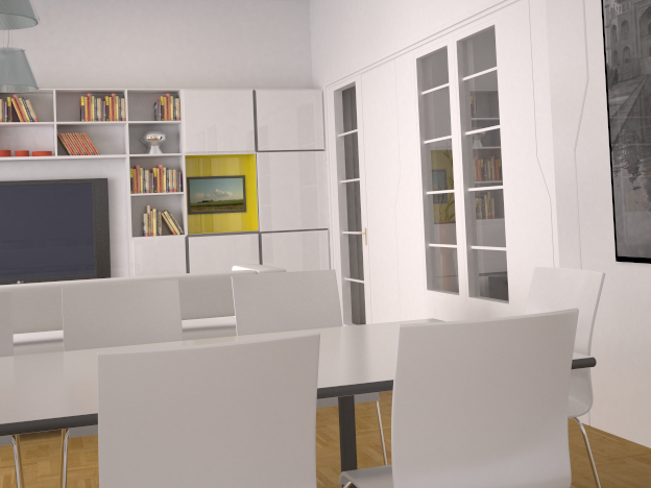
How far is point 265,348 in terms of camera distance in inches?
78.9

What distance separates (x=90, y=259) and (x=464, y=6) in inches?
187

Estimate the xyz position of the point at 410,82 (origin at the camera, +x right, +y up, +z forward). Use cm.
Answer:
(69, 130, 740)

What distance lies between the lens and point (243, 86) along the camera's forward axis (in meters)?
9.84

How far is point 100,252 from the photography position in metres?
9.30

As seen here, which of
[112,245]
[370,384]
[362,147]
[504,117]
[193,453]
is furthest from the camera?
[112,245]

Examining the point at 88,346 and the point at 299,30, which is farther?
the point at 299,30

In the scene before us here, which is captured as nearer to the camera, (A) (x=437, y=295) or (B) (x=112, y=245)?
(A) (x=437, y=295)

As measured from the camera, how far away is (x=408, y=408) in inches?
86.4

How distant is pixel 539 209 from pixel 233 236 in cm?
449

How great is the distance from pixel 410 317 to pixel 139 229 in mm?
3235

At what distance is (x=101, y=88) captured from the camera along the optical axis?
9.42 meters

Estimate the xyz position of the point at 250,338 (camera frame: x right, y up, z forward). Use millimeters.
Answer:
(-281, -355, 3575)

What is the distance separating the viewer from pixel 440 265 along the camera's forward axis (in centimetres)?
715

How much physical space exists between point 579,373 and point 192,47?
7.26m

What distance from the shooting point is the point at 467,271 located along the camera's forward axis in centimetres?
660

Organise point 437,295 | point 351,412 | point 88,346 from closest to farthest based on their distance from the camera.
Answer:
point 351,412 → point 88,346 → point 437,295

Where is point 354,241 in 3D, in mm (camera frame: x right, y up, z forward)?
(299, 30, 9604)

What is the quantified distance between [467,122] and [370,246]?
226 centimetres

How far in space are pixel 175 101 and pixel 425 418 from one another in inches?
298

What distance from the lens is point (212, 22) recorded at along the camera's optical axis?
973 cm

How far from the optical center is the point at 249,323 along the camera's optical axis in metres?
4.05
